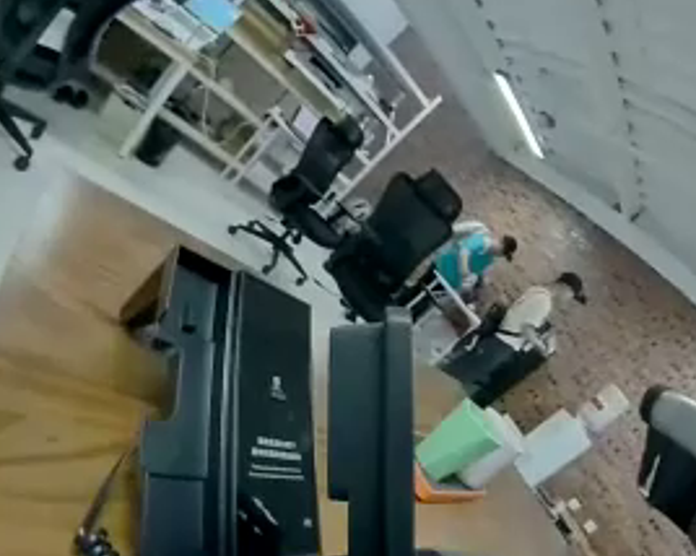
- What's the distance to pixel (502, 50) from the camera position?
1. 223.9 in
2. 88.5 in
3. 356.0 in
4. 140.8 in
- 4
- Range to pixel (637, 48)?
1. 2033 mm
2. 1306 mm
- 1
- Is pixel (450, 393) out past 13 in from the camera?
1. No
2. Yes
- 2
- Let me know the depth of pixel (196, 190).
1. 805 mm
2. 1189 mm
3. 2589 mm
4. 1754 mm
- 3
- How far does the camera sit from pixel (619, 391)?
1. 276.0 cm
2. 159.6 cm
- 1
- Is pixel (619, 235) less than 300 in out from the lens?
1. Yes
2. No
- 1
